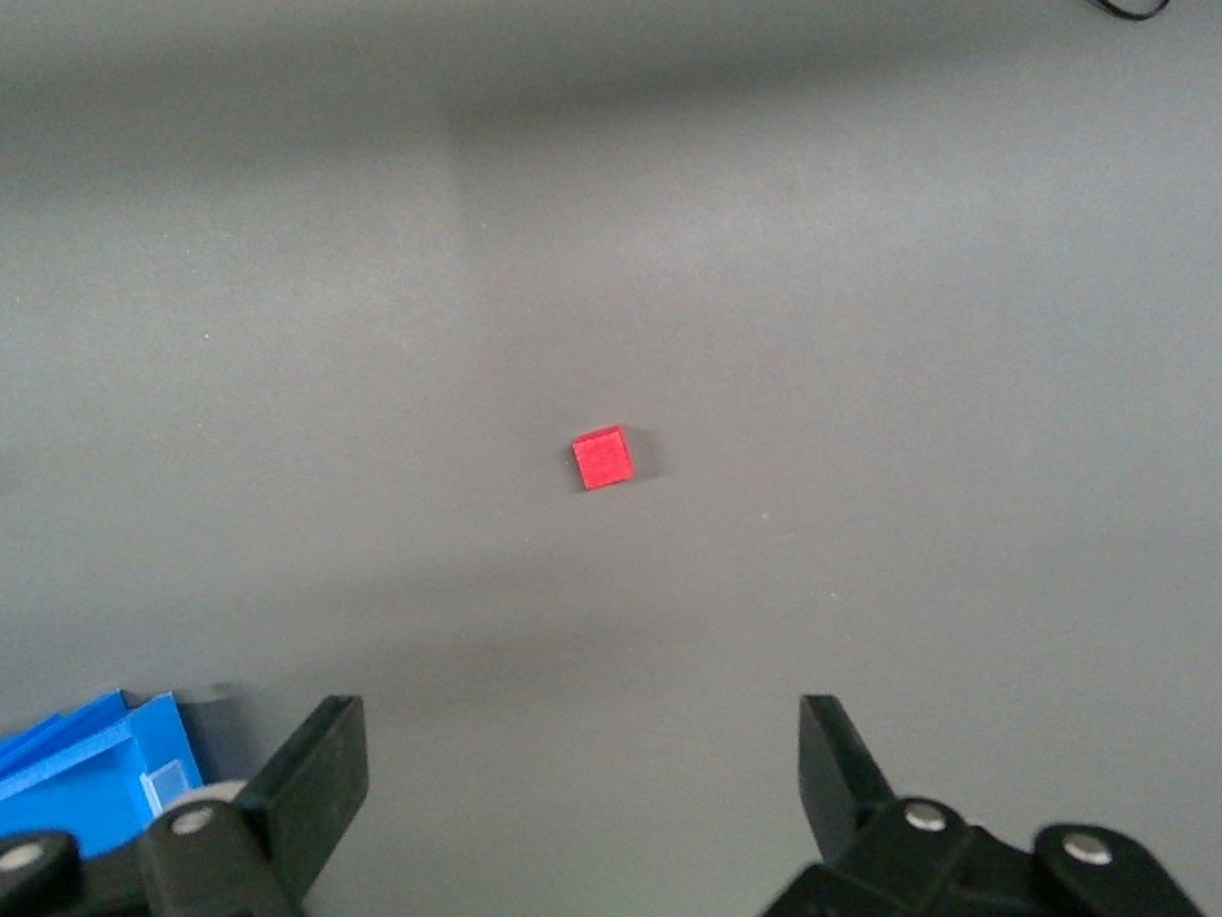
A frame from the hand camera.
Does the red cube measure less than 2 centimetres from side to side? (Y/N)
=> N
